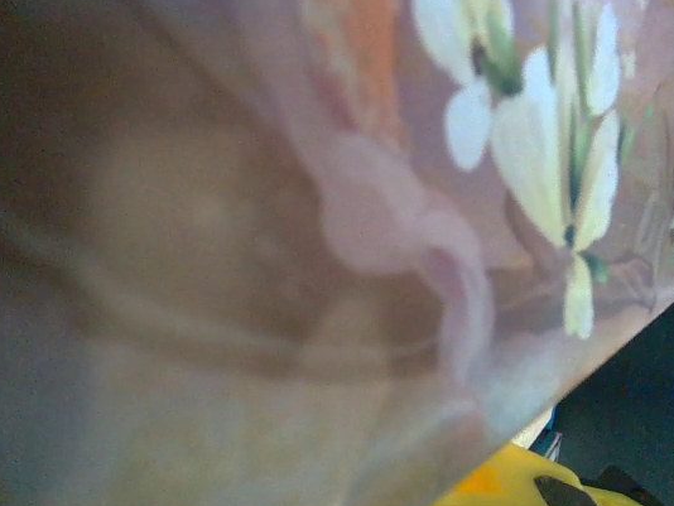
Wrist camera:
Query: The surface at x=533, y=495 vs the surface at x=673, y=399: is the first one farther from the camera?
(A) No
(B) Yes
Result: A
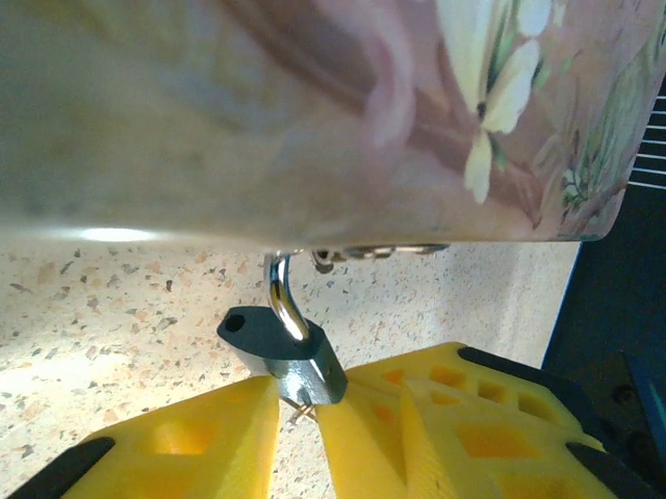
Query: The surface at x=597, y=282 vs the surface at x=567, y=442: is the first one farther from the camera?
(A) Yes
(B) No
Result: A
